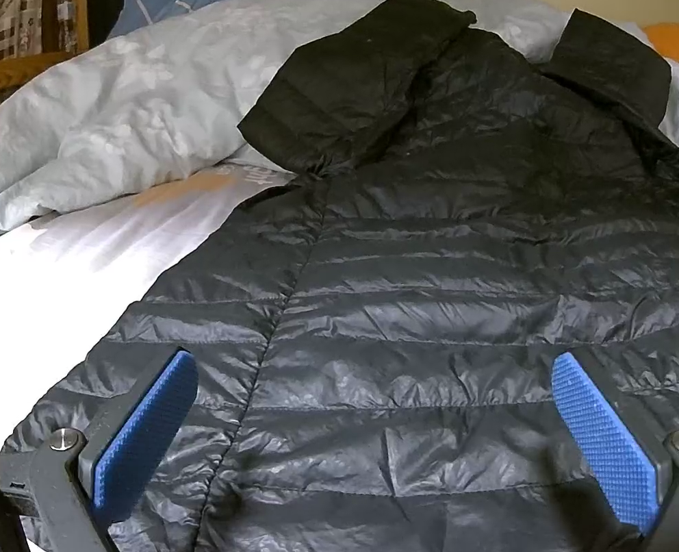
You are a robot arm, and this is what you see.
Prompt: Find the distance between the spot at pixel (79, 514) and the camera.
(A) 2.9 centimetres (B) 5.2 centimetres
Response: B

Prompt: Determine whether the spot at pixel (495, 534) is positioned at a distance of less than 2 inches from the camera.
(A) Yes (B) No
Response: B

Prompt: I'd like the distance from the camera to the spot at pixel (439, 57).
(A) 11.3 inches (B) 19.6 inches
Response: B

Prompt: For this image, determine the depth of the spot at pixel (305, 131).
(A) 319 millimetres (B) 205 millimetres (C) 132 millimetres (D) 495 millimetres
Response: D

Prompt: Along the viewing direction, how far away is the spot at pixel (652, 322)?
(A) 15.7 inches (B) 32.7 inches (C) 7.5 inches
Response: C

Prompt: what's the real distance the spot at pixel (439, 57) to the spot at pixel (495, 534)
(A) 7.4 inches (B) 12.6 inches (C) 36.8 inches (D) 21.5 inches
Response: D

